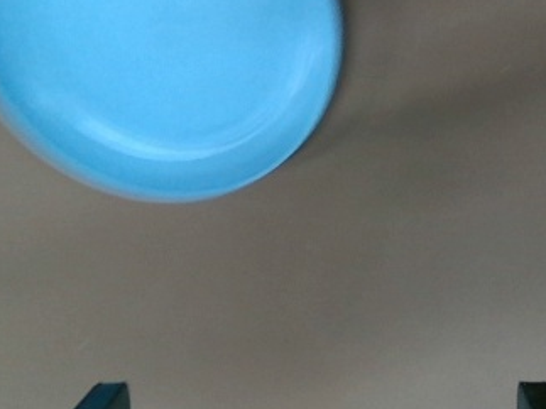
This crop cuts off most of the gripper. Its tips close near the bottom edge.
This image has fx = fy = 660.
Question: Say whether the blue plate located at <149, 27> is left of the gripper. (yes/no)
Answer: Yes

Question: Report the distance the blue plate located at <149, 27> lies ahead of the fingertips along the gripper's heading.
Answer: 0.211 m

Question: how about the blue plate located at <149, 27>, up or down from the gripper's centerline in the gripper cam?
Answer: Up

